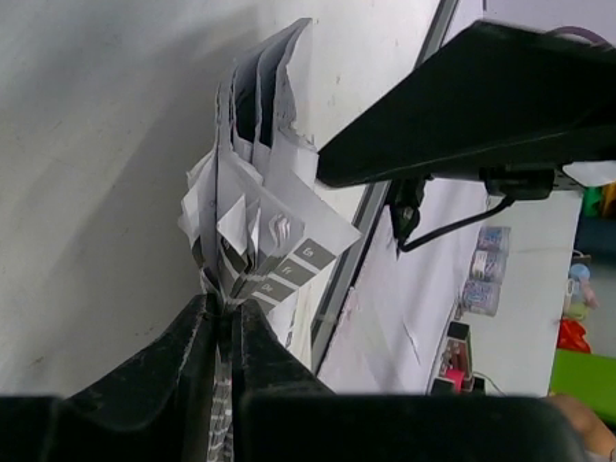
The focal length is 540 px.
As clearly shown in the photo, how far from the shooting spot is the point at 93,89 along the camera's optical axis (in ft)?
0.59

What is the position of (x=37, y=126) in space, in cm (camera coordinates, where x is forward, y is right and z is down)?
(15.9, -8.4, -3.2)

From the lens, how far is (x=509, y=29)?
6.80 inches

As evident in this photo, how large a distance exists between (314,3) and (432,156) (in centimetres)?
20.2

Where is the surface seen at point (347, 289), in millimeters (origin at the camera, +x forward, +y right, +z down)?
(441, 31, 48)

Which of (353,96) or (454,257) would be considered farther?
(454,257)

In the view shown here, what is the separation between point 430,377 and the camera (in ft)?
2.82

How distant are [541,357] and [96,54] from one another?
91.01 inches

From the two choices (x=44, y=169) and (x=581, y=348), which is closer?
(x=44, y=169)

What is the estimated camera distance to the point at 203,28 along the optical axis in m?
0.23

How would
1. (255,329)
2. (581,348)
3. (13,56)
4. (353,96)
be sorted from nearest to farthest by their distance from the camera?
(255,329), (13,56), (353,96), (581,348)

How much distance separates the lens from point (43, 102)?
160 mm

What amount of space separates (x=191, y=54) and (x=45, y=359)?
0.14 m

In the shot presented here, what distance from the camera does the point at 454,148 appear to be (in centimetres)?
15.5

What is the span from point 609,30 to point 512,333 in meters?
1.74

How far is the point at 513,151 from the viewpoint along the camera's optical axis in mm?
155

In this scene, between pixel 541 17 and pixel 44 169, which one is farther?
pixel 541 17

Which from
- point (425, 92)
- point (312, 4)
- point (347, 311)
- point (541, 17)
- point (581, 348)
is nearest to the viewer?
point (425, 92)

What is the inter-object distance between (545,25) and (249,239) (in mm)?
750

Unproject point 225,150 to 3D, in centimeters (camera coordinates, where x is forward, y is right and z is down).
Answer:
(13.1, -2.0, -2.0)

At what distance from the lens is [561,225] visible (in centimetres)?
252.9

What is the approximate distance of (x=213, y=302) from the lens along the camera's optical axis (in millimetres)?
133

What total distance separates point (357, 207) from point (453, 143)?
0.28 m
